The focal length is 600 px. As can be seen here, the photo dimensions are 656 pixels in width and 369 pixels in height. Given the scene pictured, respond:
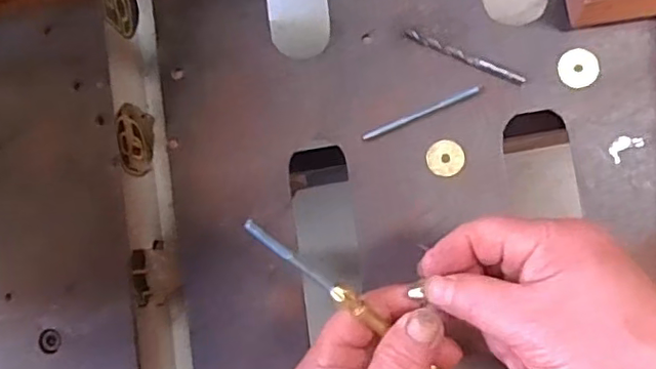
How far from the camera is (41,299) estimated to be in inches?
17.50

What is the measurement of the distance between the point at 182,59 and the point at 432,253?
0.803 ft

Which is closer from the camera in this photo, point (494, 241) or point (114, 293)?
point (494, 241)

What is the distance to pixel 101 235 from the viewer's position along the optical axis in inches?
17.02

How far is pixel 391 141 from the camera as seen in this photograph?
41.7 centimetres

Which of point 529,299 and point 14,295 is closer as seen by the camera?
point 529,299

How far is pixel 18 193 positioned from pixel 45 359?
0.412 ft

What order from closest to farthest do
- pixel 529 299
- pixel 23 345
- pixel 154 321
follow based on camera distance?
pixel 529 299, pixel 23 345, pixel 154 321

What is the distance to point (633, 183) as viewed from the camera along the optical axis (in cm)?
40.0

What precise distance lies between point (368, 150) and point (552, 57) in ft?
0.442

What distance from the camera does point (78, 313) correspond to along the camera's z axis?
17.33 inches

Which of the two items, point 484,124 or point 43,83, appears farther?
point 43,83

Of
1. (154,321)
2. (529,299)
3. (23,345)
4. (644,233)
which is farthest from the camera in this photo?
(154,321)

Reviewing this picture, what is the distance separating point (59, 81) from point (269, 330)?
0.804ft

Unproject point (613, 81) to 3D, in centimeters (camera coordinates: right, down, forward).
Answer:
(18.6, -6.7, 40.3)

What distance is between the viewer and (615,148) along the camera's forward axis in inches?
15.79

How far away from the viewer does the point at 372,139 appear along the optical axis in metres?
0.418

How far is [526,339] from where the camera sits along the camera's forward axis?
10.48 inches

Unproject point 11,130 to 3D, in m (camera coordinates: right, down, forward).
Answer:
(-0.242, -0.041, 0.451)

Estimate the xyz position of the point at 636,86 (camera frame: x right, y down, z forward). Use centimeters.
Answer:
(20.0, -6.4, 40.2)

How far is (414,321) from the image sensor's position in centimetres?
29.6

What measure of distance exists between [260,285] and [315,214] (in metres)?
0.062

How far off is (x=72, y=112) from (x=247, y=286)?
18.9 centimetres
